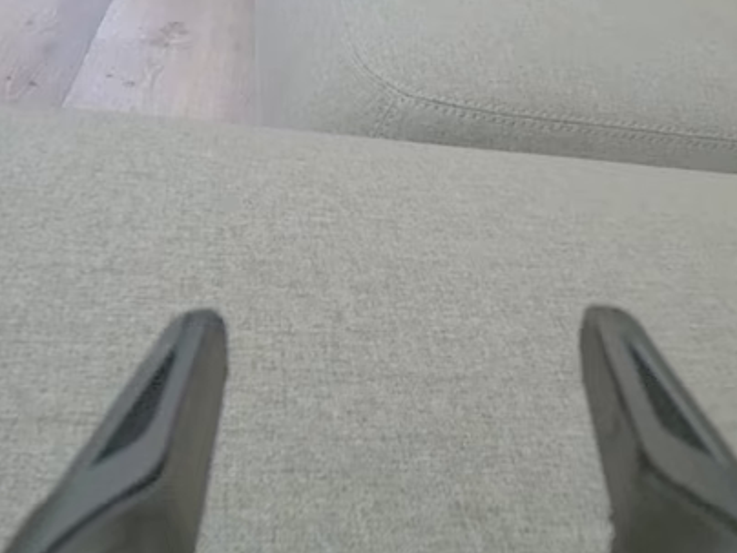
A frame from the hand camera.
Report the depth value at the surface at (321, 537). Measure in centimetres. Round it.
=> 19
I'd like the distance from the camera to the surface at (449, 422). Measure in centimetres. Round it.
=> 22
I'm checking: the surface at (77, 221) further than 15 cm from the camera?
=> yes
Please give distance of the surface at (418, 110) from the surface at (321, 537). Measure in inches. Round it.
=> 16
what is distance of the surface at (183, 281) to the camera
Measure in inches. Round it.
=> 10
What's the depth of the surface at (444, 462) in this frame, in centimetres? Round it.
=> 21
